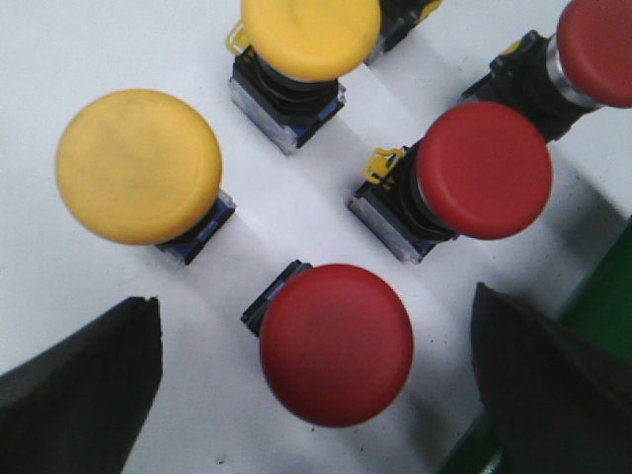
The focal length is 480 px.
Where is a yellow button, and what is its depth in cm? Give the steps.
Pixel: (139, 155)
Edges: (139, 90), (139, 243)
Size in the image = 243 - 90 = 153 px
Actual size ≈ 3.7 cm
Depth = focal length * actual size / size in the image = 480 * 3.7 / 153 = 11.6 cm
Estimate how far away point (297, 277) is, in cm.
12.0
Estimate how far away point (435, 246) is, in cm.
20.6
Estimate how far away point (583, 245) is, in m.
0.22
